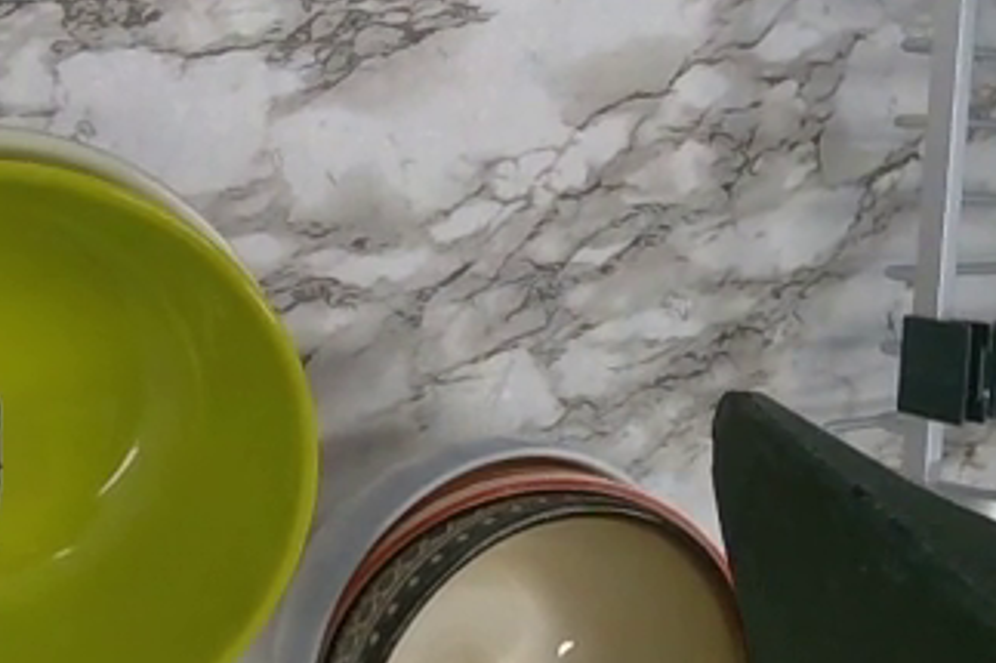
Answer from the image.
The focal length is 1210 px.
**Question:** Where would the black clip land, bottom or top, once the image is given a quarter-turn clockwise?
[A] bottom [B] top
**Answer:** A

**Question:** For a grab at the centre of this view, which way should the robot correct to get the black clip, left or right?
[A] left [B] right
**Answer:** B

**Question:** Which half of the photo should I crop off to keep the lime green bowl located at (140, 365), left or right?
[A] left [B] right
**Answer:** B

